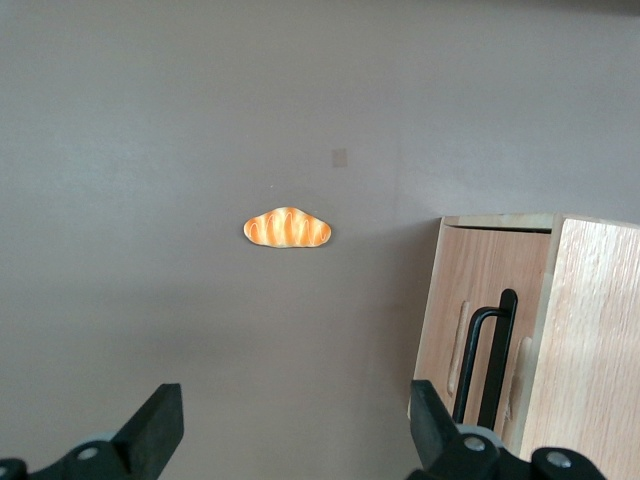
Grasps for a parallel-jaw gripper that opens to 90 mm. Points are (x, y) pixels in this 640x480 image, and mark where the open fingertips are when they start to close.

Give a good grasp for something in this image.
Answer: [[288, 202], [288, 252]]

